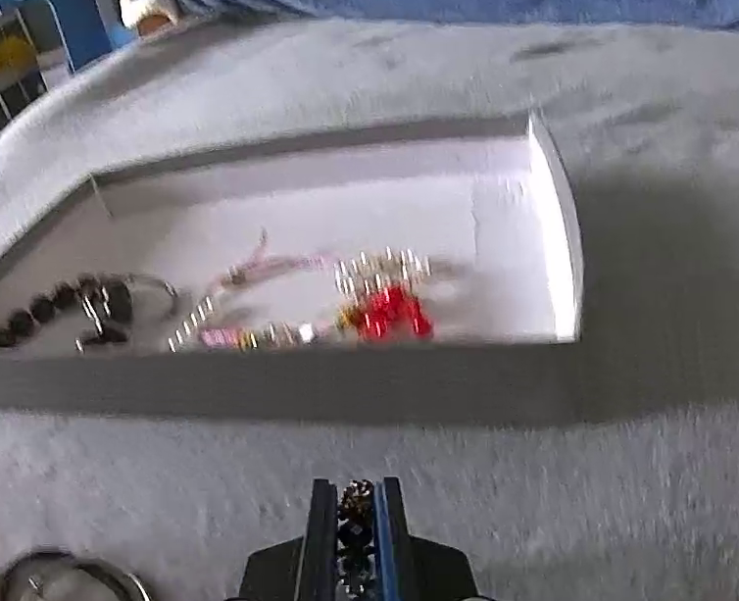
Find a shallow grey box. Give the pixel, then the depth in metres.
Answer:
(260,388), 0.198 metres

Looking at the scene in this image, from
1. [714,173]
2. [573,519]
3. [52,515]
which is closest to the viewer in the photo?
[573,519]

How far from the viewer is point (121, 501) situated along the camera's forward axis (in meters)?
0.189

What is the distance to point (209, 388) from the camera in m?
0.202

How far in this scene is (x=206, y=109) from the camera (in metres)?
0.577

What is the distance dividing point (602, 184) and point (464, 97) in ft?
0.625

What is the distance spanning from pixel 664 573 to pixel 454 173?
9.75 inches

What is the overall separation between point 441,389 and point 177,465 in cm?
9.6

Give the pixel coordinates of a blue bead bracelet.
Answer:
[355, 575]

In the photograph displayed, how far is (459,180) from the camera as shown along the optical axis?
33.1cm

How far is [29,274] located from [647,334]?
325 mm

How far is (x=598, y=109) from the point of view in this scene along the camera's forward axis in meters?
0.423

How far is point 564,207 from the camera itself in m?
0.232

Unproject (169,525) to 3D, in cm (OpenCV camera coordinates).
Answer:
(-6.5, 7.2, 17.8)

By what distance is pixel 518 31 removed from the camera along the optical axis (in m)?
0.704

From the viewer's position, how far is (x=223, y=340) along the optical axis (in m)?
0.244

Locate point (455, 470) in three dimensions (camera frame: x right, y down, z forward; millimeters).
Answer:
(27, 52, 180)

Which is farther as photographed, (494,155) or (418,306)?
(494,155)

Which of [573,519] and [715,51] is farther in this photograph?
[715,51]
